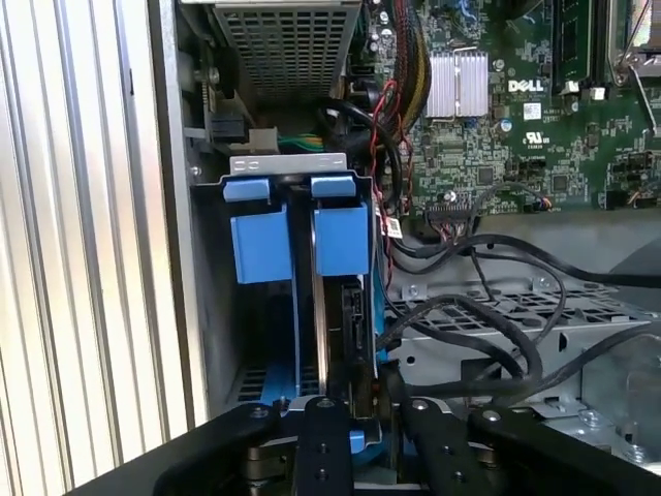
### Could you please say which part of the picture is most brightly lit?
The ridged surface on the left.

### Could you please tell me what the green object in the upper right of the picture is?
It is a green circuit board with the Dell logo printed on it.

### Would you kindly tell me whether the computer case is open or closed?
The computer case is open, with its inside parts exposed.

### is pixel (x=518, y=162) closer than 600 millimetres to the camera
yes

